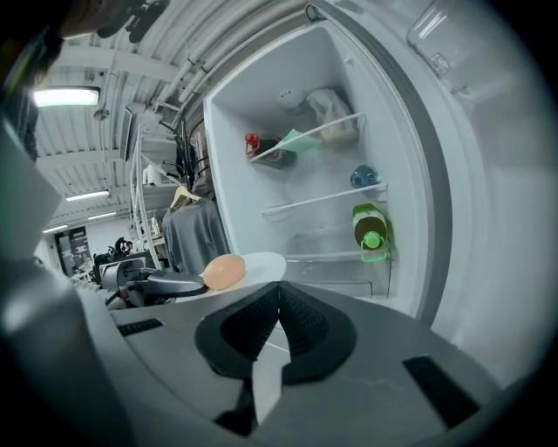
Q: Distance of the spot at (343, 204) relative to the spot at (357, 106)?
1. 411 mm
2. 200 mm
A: 1. 411 mm
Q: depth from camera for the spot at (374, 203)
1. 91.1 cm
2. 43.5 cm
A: 2. 43.5 cm
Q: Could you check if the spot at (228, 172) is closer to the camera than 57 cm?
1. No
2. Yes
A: 2. Yes
